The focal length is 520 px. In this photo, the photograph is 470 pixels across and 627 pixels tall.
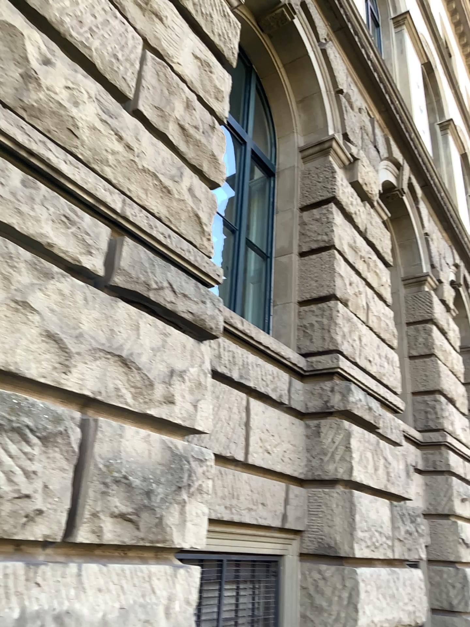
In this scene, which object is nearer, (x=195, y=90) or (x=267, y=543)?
(x=195, y=90)

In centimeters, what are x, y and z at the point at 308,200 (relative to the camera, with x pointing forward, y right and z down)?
(496, 71, -101)

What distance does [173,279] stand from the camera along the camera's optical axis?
269 cm

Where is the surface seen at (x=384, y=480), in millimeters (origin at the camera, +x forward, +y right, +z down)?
(4895, 1410, 1623)

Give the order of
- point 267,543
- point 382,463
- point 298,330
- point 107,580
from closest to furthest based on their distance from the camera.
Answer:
point 107,580 → point 267,543 → point 298,330 → point 382,463

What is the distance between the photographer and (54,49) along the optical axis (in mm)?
2262

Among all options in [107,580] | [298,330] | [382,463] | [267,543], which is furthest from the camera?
[382,463]

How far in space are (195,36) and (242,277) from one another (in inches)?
73.7

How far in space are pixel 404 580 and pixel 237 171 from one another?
12.4 feet

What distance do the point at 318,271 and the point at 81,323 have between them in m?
2.98

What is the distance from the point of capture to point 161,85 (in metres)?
2.95

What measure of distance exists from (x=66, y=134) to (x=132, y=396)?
1.16 metres

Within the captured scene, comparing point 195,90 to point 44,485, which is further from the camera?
point 195,90

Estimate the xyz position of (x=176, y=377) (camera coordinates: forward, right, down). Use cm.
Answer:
(250, -28, 34)

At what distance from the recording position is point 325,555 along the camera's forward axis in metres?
3.65

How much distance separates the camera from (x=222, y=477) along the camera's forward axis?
3.30 meters

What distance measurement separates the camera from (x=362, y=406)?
4711 millimetres

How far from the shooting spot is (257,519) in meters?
3.52

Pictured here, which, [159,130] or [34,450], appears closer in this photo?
[34,450]

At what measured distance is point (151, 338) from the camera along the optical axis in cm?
241

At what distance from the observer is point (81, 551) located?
1.90 metres

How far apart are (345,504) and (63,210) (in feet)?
9.33

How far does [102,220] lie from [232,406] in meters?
1.71
